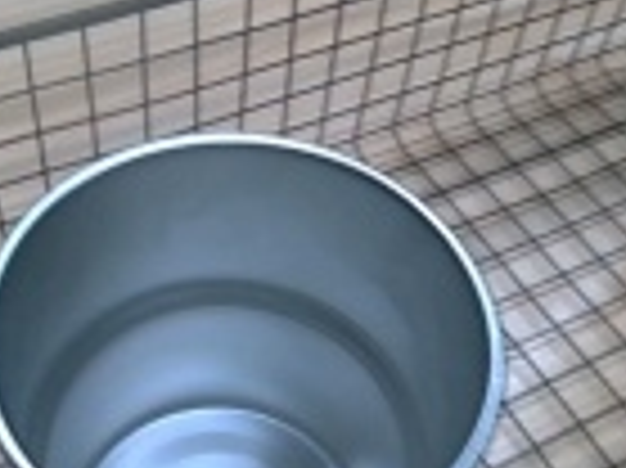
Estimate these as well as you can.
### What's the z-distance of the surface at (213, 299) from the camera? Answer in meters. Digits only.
0.199

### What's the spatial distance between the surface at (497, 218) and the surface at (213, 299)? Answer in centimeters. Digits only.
10.8

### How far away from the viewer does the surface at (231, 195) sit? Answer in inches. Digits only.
7.0

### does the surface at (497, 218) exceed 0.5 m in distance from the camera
no

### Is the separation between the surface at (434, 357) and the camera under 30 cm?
yes

